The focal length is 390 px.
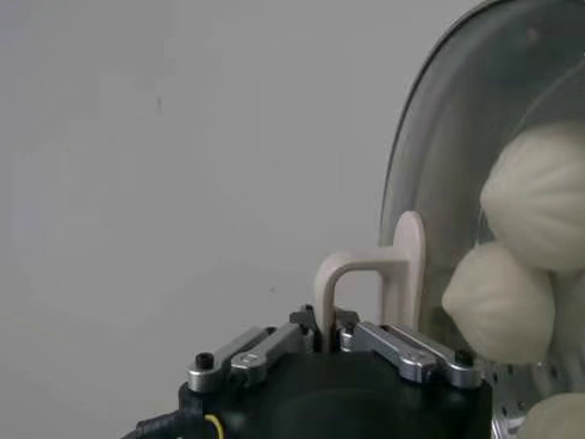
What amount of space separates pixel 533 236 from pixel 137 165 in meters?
0.42

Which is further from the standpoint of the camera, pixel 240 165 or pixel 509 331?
pixel 240 165

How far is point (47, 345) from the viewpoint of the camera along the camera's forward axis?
49.9cm

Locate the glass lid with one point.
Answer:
(477, 155)

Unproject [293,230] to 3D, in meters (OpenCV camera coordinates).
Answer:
(0.002, 0.014, 0.479)

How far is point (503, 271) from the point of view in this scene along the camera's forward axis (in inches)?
9.16

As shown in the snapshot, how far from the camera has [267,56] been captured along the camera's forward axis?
1.503ft

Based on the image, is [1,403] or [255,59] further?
[1,403]

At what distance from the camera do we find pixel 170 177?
18.66 inches

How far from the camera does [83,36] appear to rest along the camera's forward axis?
0.46 meters

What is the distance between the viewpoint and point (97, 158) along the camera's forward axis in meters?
0.47

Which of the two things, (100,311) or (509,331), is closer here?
(509,331)

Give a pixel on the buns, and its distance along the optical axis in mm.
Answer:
(560, 191), 174 mm

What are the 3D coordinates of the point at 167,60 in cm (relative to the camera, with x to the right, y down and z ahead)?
(-14.6, -18.6, 46.1)

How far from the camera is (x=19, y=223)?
48.5 cm

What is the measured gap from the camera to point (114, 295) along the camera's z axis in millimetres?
490

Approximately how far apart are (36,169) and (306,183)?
328 millimetres

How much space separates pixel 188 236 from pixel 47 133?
21.0cm

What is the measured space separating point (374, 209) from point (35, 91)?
430mm
